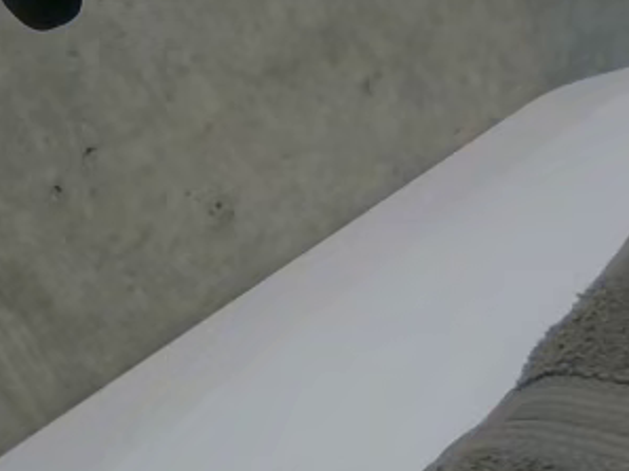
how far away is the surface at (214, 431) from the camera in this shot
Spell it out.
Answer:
twenty inches
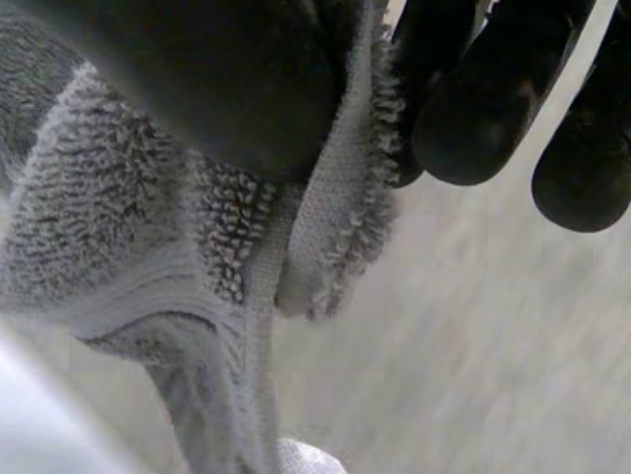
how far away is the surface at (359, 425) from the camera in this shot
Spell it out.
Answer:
twenty-two inches
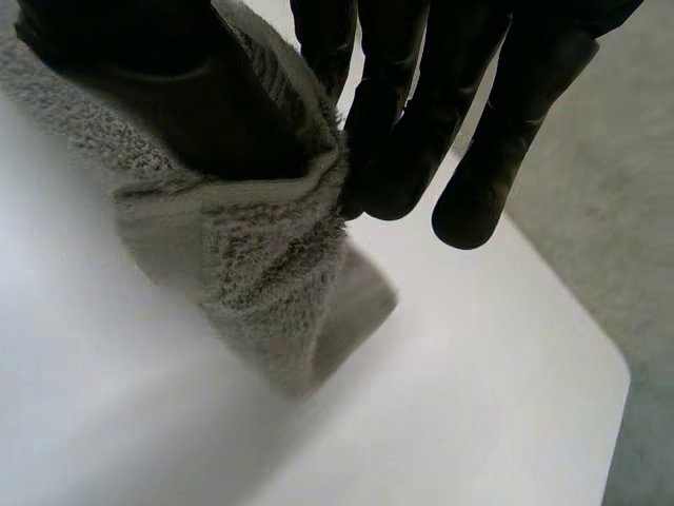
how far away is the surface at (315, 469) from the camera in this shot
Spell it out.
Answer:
twelve inches
